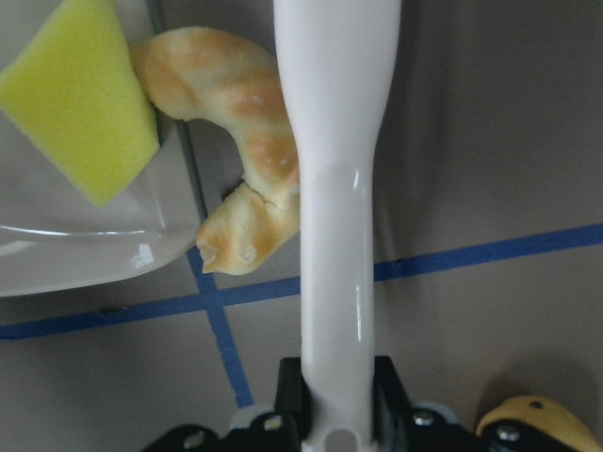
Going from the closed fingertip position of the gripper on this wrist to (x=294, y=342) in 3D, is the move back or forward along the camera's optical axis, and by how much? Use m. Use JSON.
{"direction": "forward", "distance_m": 0.072}

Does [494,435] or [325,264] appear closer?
[494,435]

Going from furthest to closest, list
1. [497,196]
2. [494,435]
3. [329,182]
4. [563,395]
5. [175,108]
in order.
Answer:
[563,395], [497,196], [175,108], [329,182], [494,435]

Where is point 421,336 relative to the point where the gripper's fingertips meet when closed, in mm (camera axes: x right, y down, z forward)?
(49, -2, 65)

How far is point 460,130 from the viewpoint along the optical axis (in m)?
0.189

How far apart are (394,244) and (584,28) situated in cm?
11.6

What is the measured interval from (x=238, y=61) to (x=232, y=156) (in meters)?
0.048

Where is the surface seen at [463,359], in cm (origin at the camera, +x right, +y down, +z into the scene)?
(8.3, 6.9, 22.8)

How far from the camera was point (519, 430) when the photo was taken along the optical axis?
0.103 metres

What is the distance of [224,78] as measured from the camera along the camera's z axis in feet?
0.529

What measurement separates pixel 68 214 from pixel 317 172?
142 millimetres

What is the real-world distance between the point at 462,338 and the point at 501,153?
95 millimetres

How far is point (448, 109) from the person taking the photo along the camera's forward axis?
18.6 centimetres

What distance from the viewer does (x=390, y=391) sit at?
5.16 inches

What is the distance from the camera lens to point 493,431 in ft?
0.347

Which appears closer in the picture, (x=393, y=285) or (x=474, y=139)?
(x=474, y=139)

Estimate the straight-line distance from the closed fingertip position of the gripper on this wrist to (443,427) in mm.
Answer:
56

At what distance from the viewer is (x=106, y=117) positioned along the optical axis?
160 millimetres

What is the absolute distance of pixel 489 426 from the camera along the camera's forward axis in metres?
0.109

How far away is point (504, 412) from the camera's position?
0.209 metres

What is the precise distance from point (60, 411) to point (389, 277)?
214 mm

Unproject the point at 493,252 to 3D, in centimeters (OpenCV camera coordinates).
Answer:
(9.0, 1.2, 20.6)

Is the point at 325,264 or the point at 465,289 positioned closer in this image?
the point at 325,264

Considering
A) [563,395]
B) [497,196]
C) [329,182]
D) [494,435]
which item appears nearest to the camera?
[494,435]

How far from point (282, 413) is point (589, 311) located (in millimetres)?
174

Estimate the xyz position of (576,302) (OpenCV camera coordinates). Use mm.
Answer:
(133, 37, 211)

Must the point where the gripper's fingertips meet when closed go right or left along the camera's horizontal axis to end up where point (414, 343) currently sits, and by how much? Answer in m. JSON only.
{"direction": "right", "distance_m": 0.045}
